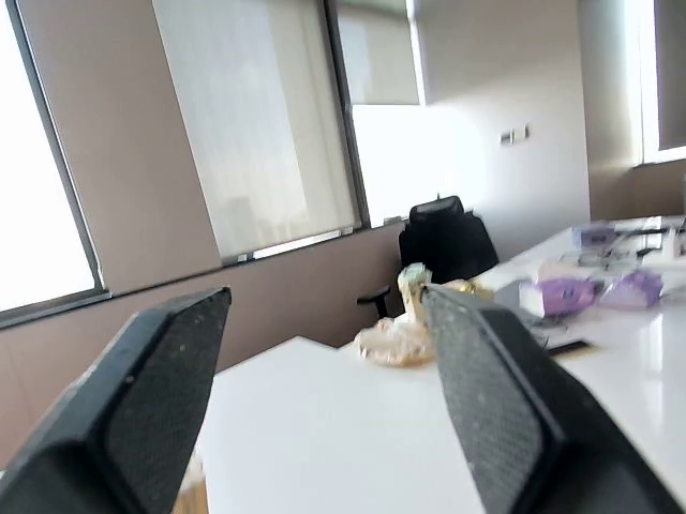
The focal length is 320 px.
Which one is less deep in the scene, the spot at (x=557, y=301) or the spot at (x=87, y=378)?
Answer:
the spot at (x=87, y=378)
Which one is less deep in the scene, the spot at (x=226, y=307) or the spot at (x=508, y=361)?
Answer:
the spot at (x=508, y=361)
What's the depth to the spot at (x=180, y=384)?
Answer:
7.2 cm
